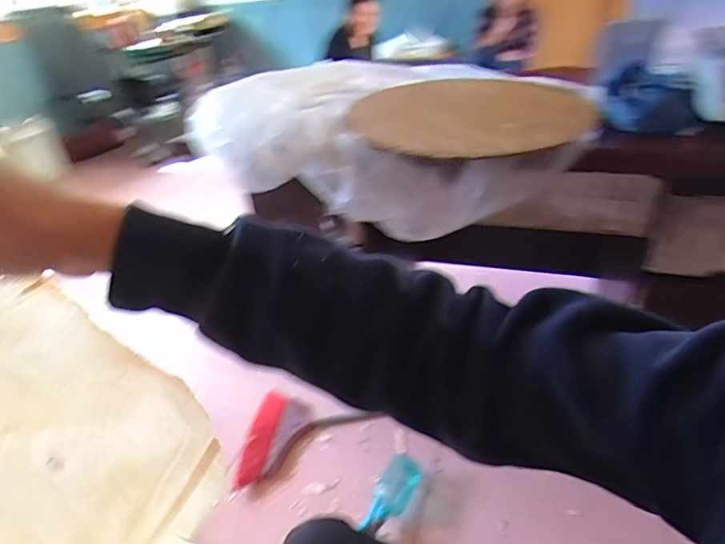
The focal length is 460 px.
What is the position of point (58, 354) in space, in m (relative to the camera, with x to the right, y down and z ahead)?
(-0.204, 0.056, 0.311)

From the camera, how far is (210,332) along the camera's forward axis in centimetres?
29.8

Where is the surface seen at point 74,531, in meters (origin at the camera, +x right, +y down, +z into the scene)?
(-0.186, 0.168, 0.300)

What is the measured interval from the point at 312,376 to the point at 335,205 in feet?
1.797

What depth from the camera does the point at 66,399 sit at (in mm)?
309

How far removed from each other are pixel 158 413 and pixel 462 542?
865mm

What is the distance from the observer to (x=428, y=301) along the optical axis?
302 mm

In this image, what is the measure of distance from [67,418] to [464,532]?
918 mm

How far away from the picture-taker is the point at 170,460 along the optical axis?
357 mm

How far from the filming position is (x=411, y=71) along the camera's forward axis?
1.118 metres

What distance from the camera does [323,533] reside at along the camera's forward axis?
54.8 cm

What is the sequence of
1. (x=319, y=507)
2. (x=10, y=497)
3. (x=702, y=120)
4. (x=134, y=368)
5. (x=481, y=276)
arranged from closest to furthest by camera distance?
(x=10, y=497) → (x=134, y=368) → (x=702, y=120) → (x=319, y=507) → (x=481, y=276)

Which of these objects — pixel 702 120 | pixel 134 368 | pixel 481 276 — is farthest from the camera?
pixel 481 276

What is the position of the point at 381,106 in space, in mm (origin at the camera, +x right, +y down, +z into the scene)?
(35, -310, 867)

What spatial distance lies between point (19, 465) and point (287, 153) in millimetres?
664

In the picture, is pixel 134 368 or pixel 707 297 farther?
pixel 707 297

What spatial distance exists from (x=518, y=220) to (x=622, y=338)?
27.66 inches

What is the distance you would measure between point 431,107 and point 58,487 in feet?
2.733

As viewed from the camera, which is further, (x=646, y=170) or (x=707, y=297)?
(x=707, y=297)

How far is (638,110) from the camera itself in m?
0.765

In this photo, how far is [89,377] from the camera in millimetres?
323

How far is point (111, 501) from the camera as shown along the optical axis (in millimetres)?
319

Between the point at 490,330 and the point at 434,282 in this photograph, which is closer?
the point at 490,330
